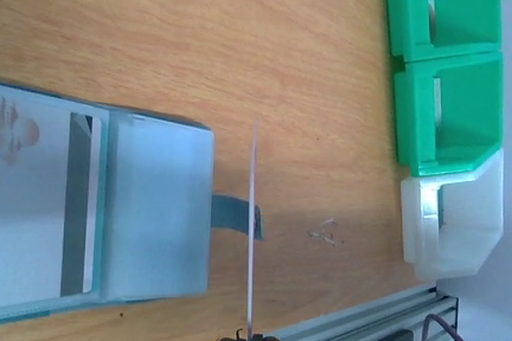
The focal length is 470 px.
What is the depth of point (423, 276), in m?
0.524
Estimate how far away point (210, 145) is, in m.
0.272
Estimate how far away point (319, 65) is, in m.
0.393
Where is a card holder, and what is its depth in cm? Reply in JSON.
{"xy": [55, 203], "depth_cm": 20.5}
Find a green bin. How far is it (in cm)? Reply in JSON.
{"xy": [447, 98], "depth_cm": 61.3}
